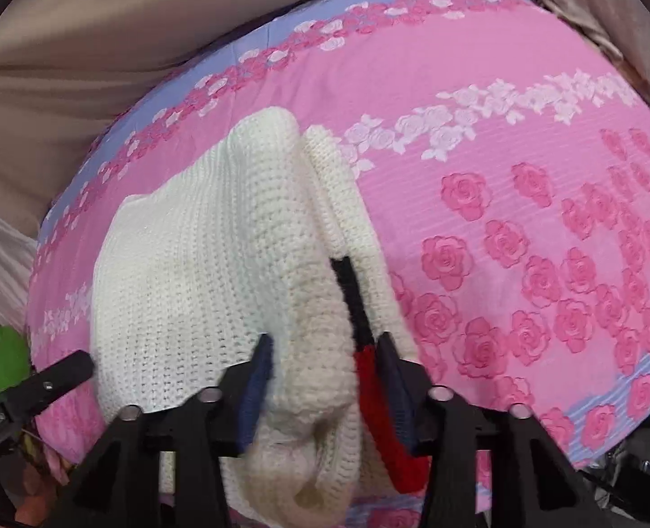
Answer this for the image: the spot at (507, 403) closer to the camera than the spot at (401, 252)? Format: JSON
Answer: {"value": true}
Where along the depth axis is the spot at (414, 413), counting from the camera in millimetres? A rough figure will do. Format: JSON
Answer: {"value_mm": 70}
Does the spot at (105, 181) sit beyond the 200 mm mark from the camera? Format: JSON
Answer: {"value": true}
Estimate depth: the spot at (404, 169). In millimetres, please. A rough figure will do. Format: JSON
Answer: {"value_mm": 191}
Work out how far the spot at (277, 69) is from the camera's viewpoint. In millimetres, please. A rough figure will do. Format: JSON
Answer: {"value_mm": 300}
